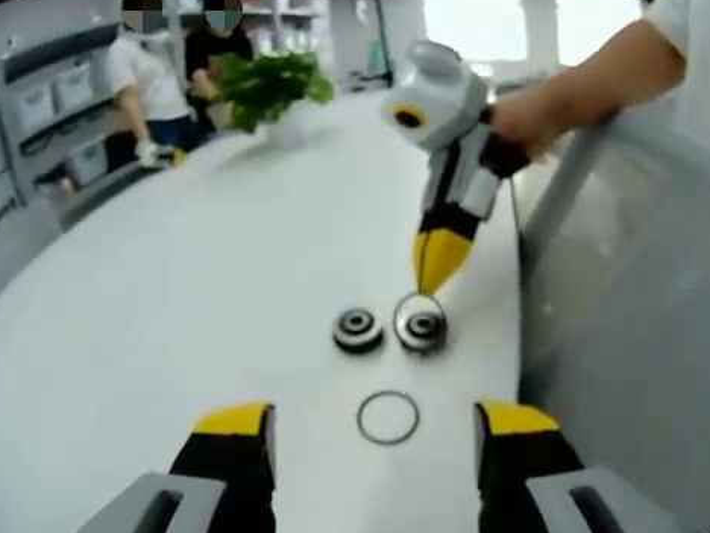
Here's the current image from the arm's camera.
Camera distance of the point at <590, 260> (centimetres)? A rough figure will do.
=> 24 centimetres
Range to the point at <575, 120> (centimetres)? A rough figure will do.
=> 23 centimetres
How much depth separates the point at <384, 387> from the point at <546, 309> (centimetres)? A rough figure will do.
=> 5 centimetres
